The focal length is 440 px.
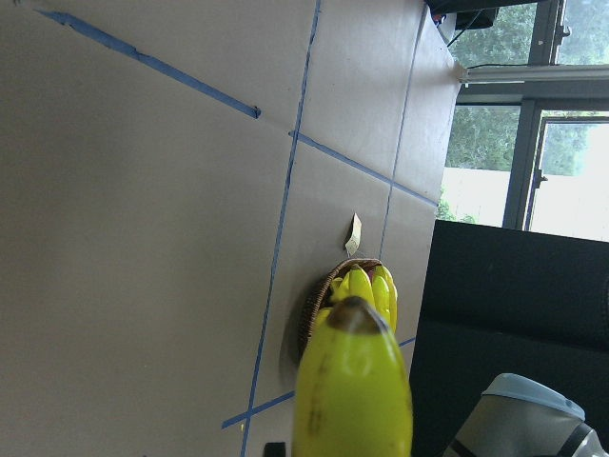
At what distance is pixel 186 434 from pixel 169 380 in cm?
8.2

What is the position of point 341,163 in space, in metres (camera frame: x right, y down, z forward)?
(0.061, -0.115, 0.749)

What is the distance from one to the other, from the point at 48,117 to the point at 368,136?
0.592m

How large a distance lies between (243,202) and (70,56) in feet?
0.818

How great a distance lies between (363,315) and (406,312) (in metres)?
1.103

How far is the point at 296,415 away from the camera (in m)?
0.137

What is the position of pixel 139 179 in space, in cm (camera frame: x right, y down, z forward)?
(-15.4, -4.8, 41.1)

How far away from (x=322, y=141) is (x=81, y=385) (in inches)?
18.12

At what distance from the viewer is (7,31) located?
0.988 feet

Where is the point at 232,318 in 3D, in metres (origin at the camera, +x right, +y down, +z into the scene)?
(-0.091, 0.110, 0.558)

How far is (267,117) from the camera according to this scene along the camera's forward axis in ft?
1.838

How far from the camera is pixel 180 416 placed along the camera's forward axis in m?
0.502

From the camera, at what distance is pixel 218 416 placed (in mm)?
561

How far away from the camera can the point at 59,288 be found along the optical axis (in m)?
0.360

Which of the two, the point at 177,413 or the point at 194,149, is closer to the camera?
the point at 194,149

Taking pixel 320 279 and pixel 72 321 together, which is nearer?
pixel 72 321

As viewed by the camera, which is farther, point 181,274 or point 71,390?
point 181,274

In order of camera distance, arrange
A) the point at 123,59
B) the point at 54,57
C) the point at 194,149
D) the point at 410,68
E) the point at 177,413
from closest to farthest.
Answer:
the point at 54,57, the point at 123,59, the point at 194,149, the point at 177,413, the point at 410,68

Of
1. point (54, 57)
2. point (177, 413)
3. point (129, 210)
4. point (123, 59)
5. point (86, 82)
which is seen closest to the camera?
point (54, 57)

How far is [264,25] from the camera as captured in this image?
52.9 centimetres

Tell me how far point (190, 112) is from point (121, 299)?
0.645ft

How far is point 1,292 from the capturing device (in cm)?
32.3

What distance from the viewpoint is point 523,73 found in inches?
49.29
